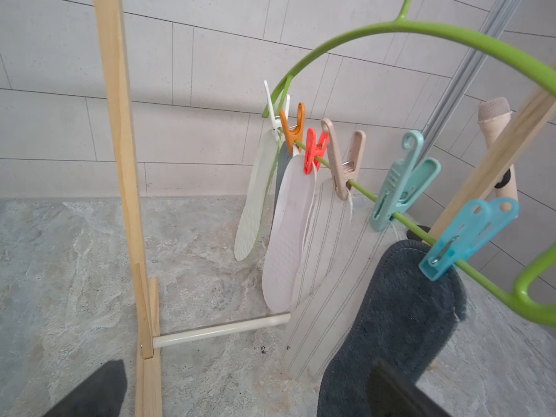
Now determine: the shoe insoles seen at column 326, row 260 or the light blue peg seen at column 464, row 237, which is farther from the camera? The shoe insoles
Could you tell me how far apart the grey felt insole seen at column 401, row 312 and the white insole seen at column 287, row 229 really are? 17.0 centimeters
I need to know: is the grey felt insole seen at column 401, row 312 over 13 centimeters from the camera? Yes
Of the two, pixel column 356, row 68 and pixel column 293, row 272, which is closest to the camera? Pixel column 293, row 272
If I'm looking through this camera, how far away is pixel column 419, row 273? 18.9 centimeters
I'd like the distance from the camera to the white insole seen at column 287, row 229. 34.1 centimeters
